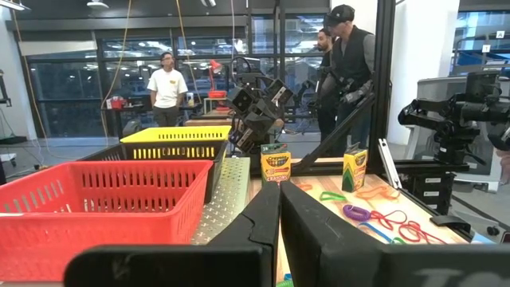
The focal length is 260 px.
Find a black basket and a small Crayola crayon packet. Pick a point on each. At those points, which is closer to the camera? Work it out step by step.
Black basket: at (209, 150), depth ~ 36.6 cm
Small Crayola crayon packet: at (275, 155), depth ~ 64.7 cm
Compare the depths: 36.6 < 64.7
Closer to the camera: black basket
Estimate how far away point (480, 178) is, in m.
1.53
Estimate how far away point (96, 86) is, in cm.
444.4
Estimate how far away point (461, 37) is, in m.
3.77
